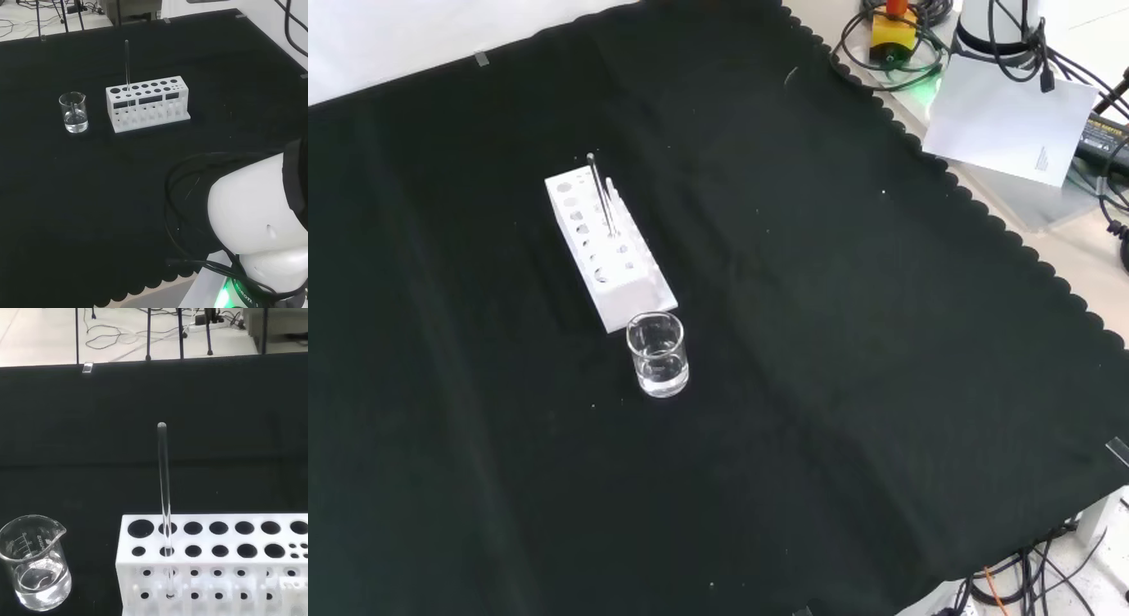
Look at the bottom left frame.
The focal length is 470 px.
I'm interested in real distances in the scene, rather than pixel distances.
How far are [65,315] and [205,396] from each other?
7.574 ft

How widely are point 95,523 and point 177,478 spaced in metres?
0.144

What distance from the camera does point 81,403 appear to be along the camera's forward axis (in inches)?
35.39

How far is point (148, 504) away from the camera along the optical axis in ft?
2.243

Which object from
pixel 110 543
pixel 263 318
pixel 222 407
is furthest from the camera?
pixel 263 318

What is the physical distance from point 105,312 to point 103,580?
2.634 meters

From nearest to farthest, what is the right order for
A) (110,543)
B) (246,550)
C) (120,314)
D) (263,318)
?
(246,550) < (110,543) < (263,318) < (120,314)

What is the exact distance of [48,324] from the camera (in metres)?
2.876

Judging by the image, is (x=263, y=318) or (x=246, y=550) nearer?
(x=246, y=550)

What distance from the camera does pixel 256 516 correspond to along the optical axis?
1.751ft

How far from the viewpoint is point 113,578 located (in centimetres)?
59.0

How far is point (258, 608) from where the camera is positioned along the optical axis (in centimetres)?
51.2

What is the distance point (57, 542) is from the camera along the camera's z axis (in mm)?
538

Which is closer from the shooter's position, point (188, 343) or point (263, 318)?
point (263, 318)

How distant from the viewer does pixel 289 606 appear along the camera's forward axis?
0.509m

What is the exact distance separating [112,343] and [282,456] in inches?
81.45

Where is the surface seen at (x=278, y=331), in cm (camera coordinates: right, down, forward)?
(61.3, -64.9, 235.4)

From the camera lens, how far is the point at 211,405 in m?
0.866

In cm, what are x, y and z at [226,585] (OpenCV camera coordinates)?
(7.8, 13.1, 50.2)

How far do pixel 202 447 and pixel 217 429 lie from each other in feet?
0.173

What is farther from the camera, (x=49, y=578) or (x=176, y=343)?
(x=176, y=343)

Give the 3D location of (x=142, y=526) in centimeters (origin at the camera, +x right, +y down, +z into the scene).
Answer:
(-1.3, 7.4, 54.2)

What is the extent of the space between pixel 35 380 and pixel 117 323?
6.506 ft
